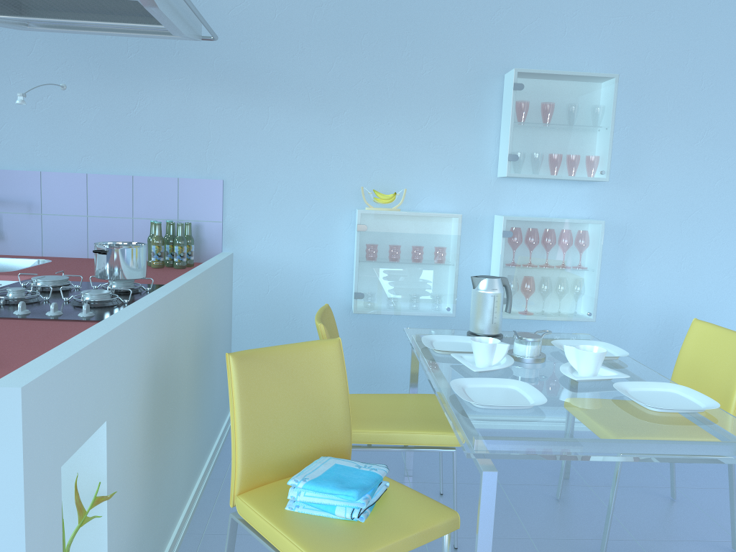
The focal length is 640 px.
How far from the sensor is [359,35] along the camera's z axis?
9.09 ft

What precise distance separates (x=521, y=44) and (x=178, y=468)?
2219mm

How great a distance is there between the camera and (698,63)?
9.41ft

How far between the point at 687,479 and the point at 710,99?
5.50 ft

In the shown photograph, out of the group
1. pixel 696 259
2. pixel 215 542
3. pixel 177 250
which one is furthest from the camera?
pixel 696 259

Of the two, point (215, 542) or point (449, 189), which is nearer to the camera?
point (215, 542)

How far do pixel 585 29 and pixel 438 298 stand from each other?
4.45ft

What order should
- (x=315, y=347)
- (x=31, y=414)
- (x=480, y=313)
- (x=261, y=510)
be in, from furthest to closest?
(x=480, y=313) → (x=315, y=347) → (x=261, y=510) → (x=31, y=414)

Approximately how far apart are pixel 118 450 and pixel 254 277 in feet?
5.14

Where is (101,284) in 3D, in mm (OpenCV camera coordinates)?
(-844, 26, 2020)

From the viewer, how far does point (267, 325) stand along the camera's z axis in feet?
9.59

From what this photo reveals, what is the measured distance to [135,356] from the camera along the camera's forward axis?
4.80 ft

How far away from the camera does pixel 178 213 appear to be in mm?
2816

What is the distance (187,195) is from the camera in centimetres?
281

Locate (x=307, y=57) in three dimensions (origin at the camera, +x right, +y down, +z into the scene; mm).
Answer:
(-264, -952, 2772)

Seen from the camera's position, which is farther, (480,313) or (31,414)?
(480,313)

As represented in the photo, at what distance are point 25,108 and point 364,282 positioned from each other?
1.64 metres

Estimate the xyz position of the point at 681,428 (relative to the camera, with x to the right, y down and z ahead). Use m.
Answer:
(0.73, 0.35, 1.49)

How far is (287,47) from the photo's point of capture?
109 inches

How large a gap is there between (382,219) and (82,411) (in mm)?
1742

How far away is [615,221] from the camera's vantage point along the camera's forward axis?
2.94 m

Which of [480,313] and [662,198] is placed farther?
[662,198]

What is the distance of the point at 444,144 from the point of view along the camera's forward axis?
2856 mm
